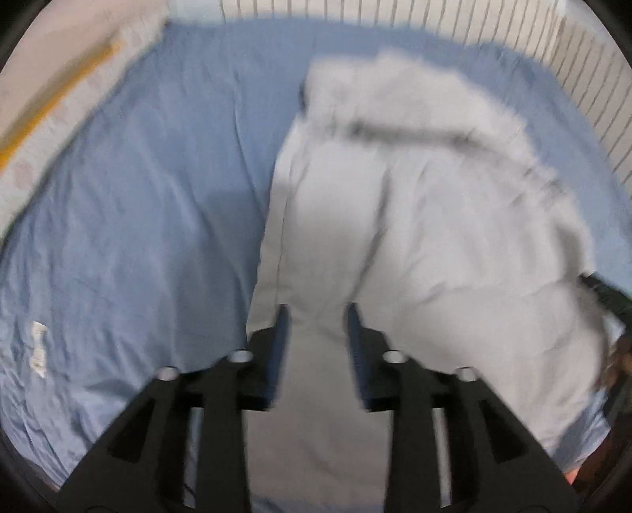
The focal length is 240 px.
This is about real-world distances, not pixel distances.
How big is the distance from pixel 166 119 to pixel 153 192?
0.17m

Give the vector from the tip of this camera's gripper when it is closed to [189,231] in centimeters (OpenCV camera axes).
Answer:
(-11.3, -5.7, 7.1)

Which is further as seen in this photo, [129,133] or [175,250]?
[129,133]

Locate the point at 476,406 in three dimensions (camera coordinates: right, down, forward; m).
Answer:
(0.045, 0.041, 0.047)

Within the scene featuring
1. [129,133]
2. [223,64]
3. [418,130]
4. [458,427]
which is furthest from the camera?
[223,64]

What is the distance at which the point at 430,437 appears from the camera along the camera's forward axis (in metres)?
0.04

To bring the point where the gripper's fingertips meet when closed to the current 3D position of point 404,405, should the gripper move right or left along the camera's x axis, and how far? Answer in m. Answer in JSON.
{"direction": "right", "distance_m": 0.024}

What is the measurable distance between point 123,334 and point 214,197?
155mm

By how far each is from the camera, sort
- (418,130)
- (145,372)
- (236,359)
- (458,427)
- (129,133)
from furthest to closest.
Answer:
(129,133) → (418,130) → (145,372) → (236,359) → (458,427)

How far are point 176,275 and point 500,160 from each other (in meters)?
0.36

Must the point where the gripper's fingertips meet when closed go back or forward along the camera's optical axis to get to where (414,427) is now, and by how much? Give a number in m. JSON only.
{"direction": "back", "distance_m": 0.087}

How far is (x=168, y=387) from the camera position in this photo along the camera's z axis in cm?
5.9

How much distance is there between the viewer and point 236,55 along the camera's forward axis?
454 millimetres

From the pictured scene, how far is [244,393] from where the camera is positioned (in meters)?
0.07

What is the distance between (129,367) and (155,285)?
0.08 metres

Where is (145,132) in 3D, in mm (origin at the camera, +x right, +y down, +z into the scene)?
(-270, -199, 287)

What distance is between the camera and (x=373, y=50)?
1.559 ft

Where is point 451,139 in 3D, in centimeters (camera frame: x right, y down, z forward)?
(15.3, -12.9, 21.7)

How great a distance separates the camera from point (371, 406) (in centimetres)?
6.2

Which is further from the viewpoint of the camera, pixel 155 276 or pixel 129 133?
pixel 129 133

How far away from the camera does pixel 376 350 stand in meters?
0.08

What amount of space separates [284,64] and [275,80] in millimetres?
100

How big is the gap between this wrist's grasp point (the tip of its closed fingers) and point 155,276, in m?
0.15

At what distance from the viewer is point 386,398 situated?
2.33 inches

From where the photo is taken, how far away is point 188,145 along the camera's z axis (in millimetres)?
255

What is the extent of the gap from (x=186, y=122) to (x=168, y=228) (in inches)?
7.55

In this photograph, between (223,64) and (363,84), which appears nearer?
(363,84)
